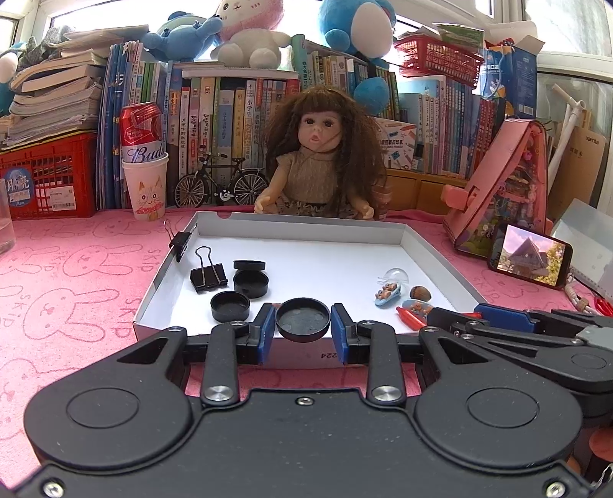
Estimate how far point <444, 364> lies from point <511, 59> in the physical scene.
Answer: 830 mm
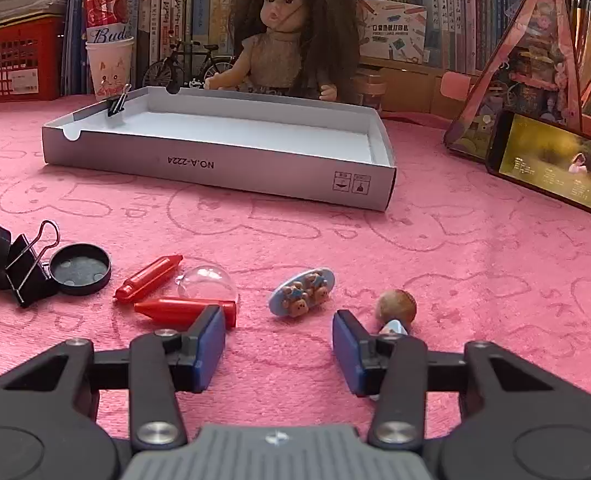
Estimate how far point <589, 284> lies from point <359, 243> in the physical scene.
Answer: 176 mm
